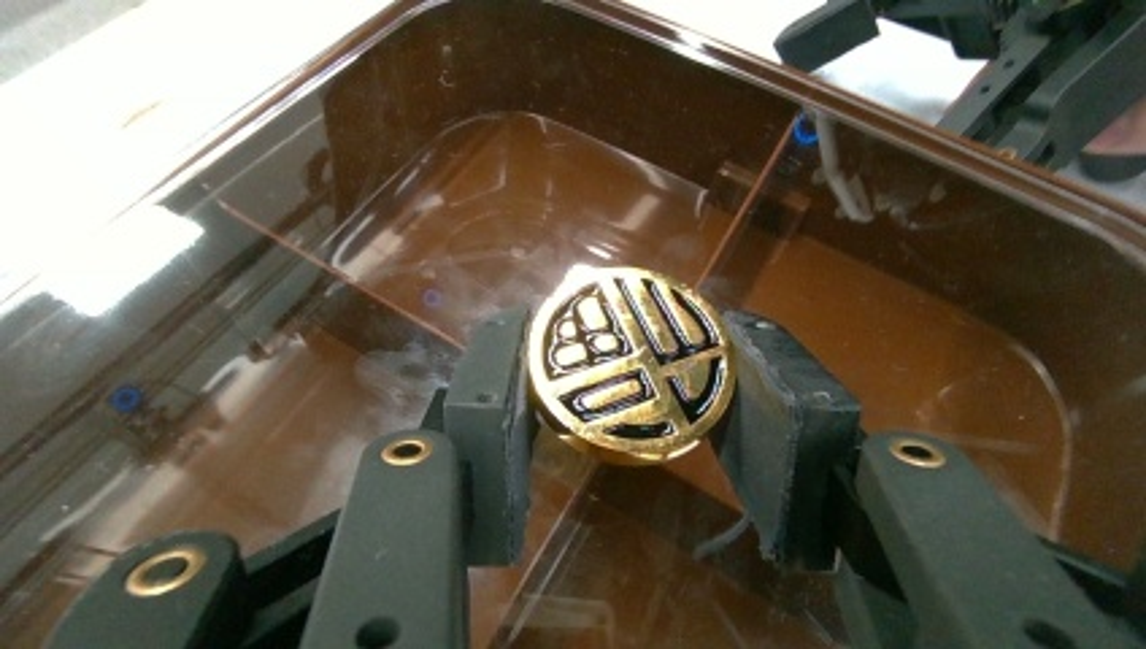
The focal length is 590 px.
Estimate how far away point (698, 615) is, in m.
0.156
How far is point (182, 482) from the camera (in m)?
0.167
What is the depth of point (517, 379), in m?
0.083
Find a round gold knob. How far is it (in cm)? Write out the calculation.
Position in the image: (631, 352)
Opposite edges: (531, 366), (731, 366)
Span in pixels = 731 − 531 = 200 px
True span ≈ 3.1 cm
Depth = focal length × true span / span in pixels = 590 × 3.1 / 200 = 9.1 cm
